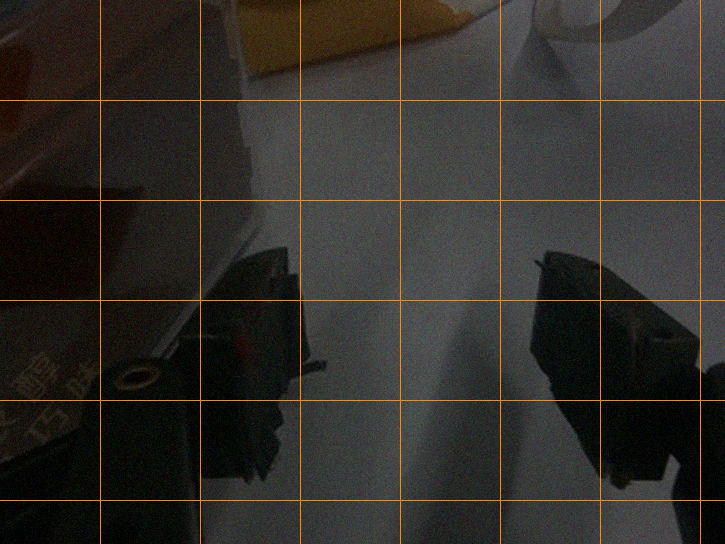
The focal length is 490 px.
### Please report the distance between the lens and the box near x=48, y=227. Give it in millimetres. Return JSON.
{"estimate_mm": 70}

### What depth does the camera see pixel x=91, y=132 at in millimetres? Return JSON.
{"estimate_mm": 72}

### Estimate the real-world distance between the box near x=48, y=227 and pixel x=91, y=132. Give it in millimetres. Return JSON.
{"estimate_mm": 15}

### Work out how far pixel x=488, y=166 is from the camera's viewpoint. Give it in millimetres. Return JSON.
{"estimate_mm": 156}

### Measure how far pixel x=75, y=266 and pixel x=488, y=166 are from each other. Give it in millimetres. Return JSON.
{"estimate_mm": 120}

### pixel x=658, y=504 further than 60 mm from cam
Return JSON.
{"estimate": true}

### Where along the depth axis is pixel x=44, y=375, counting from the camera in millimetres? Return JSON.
{"estimate_mm": 77}

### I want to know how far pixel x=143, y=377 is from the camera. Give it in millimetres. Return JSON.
{"estimate_mm": 61}

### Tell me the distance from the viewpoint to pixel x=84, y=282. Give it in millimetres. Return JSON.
{"estimate_mm": 80}

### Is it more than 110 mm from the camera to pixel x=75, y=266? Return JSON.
{"estimate": false}

